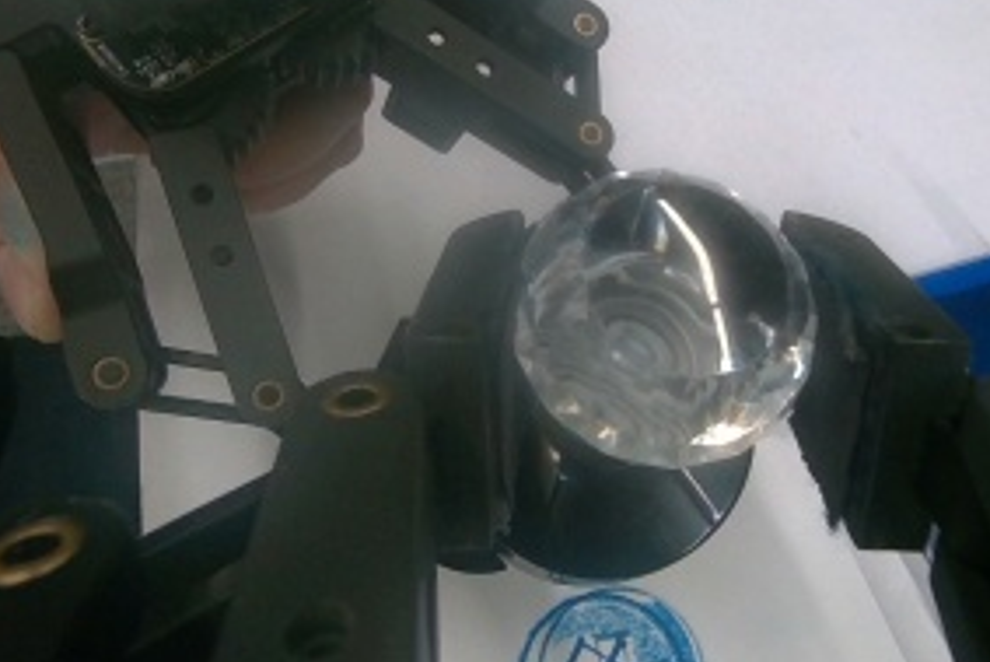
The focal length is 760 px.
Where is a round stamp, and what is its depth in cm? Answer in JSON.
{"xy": [613, 632], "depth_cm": 18.4}
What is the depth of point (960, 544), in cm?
7.1
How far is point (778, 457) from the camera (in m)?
0.216
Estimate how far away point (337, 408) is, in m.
0.071
